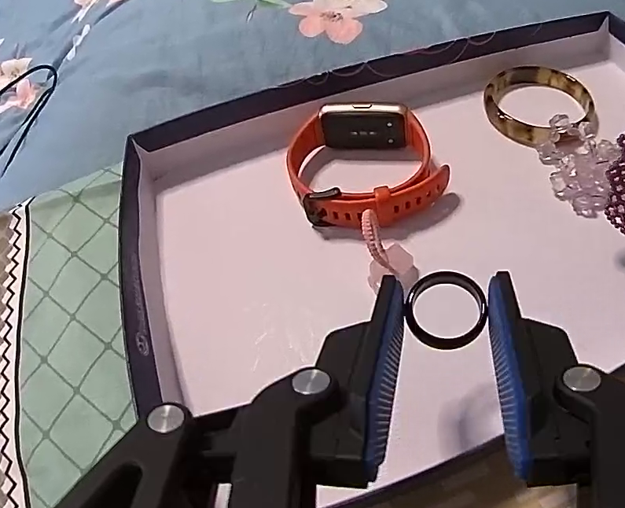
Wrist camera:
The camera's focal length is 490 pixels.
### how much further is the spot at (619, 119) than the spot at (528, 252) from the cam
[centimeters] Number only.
3.5

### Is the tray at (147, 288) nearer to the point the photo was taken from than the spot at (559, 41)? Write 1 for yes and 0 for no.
1

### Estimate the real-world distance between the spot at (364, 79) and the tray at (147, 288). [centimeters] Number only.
14.9

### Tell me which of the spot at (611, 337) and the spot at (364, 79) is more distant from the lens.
spot at (364, 79)

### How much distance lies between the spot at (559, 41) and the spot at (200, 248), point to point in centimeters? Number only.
23.6

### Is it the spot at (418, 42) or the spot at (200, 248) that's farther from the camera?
spot at (418, 42)

